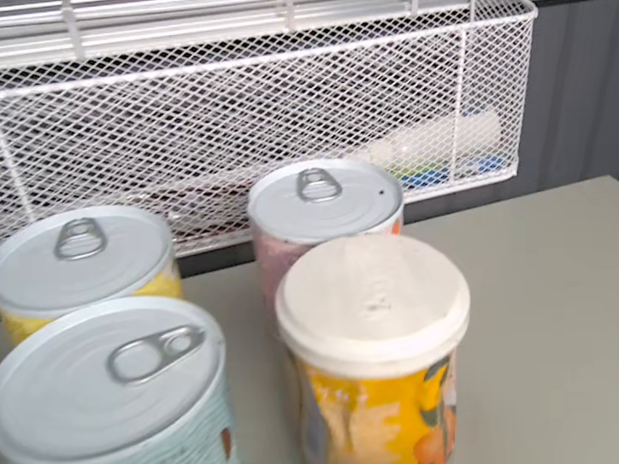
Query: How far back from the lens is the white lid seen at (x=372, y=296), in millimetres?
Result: 190 millimetres
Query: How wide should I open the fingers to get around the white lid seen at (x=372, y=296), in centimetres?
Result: 6.3 centimetres
